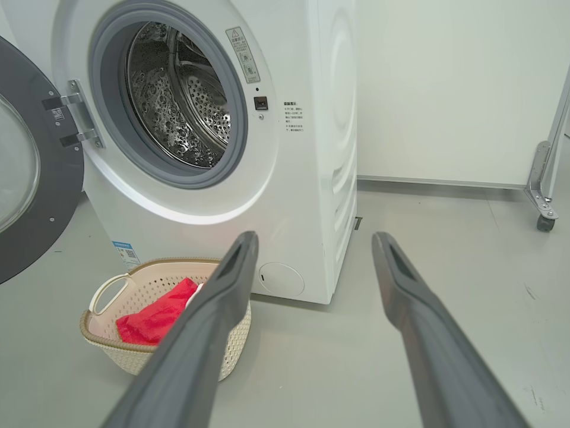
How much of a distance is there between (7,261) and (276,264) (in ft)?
1.662

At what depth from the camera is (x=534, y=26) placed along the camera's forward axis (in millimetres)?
763

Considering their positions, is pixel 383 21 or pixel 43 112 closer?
pixel 43 112

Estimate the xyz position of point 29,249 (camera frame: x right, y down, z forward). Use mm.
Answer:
(-496, 69, 568)

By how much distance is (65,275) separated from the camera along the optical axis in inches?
37.69

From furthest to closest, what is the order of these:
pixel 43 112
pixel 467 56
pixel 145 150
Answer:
pixel 467 56 > pixel 145 150 > pixel 43 112

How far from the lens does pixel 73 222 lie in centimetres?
129.5

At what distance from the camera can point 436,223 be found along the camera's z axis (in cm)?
97.0

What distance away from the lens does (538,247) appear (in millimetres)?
794

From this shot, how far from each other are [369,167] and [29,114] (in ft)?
3.245

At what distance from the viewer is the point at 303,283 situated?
655 millimetres

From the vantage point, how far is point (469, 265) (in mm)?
767

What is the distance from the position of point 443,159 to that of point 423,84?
269mm

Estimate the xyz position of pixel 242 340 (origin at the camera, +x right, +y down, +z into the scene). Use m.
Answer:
(-0.091, 0.262, 0.586)

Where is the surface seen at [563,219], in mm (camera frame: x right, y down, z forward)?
(933, 15, 894)

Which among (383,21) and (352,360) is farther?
(383,21)

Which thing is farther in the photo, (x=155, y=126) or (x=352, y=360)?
(x=155, y=126)

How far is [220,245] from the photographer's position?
67.4 cm

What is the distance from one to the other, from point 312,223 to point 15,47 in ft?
2.024

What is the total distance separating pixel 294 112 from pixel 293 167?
3.65 inches

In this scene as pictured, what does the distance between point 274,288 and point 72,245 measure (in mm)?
911

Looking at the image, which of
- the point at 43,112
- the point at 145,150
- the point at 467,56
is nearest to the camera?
the point at 43,112

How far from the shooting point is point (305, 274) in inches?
25.26
